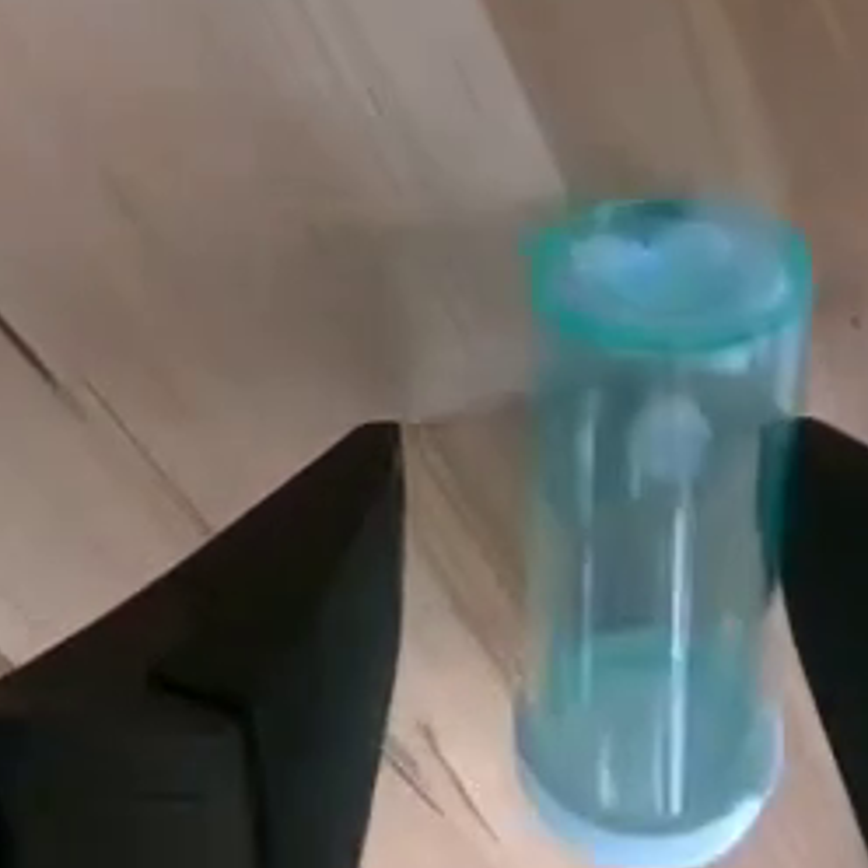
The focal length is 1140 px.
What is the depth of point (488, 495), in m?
0.121
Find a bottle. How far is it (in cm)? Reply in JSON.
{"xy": [666, 274], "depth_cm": 9.5}
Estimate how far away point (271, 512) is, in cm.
8.3
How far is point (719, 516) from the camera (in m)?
0.099
